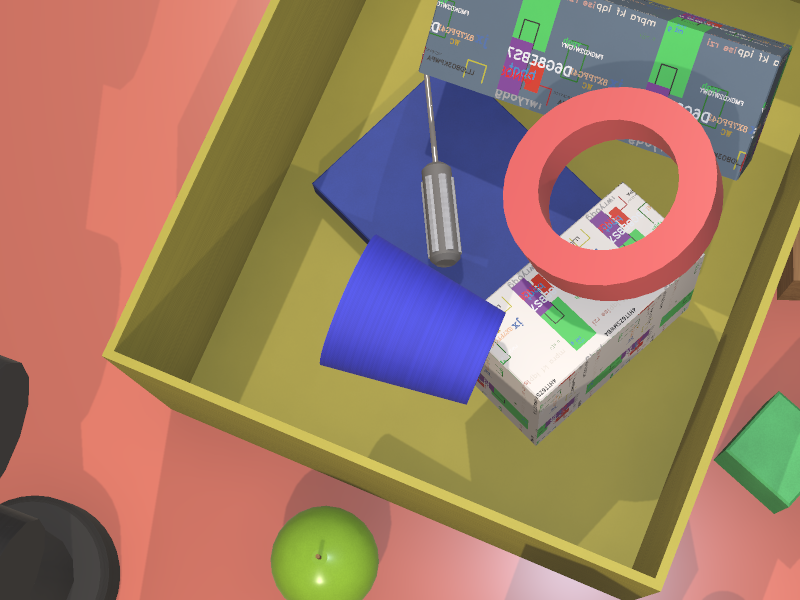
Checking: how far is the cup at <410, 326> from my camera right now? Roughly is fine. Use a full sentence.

The cup at <410, 326> appears at a camera distance of 73 centimetres.

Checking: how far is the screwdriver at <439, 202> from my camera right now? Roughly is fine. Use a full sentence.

The screwdriver at <439, 202> appears at a camera distance of 88 centimetres.

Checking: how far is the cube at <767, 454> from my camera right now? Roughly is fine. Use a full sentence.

The cube at <767, 454> appears at a camera distance of 83 centimetres.

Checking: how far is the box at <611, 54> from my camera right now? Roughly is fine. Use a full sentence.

The box at <611, 54> appears at a camera distance of 82 centimetres.

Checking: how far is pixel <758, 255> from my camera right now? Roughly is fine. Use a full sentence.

Pixel <758, 255> appears at a camera distance of 86 centimetres.

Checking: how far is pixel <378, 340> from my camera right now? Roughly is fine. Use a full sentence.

Pixel <378, 340> appears at a camera distance of 73 centimetres.

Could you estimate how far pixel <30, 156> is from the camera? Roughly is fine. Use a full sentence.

From the lens, pixel <30, 156> is about 95 centimetres away.

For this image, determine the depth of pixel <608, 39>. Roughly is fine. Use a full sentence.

Along the camera's viewing axis, pixel <608, 39> is 82 centimetres out.

